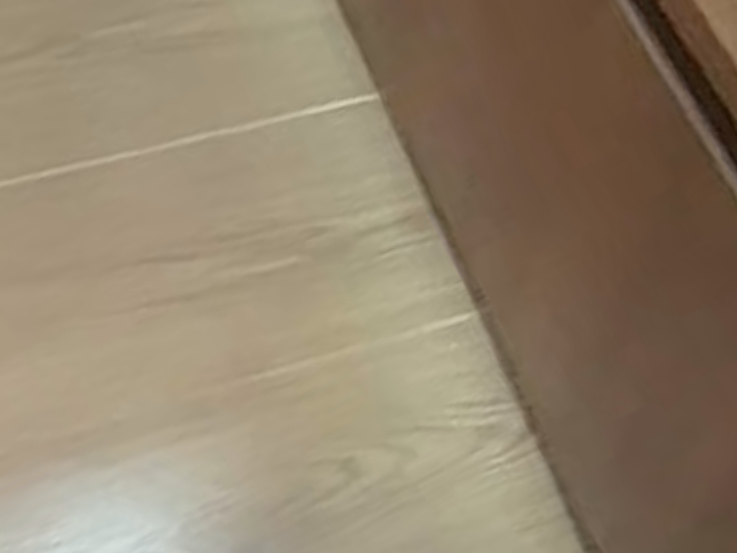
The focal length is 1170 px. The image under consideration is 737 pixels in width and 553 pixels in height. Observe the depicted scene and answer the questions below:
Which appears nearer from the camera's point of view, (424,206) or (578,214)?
(578,214)

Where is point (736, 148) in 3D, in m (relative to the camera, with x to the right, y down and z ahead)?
(0.132, -0.046, 0.416)

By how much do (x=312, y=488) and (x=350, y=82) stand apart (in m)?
0.325

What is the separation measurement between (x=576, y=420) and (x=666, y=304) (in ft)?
0.553

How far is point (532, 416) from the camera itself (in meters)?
0.751

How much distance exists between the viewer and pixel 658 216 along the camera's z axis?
1.610 feet

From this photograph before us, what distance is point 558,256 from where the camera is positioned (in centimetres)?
62.5

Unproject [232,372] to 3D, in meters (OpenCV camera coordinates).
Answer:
(-0.088, 0.062, 0.758)

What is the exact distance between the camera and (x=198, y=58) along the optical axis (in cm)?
89.6

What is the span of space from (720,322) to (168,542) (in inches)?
14.70

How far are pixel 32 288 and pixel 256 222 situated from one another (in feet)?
0.513

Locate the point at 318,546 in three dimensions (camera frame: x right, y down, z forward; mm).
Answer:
(-29, 160, 695)

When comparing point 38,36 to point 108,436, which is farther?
point 38,36

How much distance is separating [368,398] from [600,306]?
8.24 inches

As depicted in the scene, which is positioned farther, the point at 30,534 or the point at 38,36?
the point at 38,36

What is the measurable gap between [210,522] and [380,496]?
103mm

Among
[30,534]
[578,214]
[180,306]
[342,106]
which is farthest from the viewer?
[342,106]

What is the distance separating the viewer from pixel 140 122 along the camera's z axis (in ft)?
2.814

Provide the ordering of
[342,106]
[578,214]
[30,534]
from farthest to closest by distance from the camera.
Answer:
[342,106] > [30,534] > [578,214]

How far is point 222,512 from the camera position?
0.707 metres

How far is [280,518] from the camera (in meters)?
0.705

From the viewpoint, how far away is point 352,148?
85.6 centimetres

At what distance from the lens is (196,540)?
2.288 feet
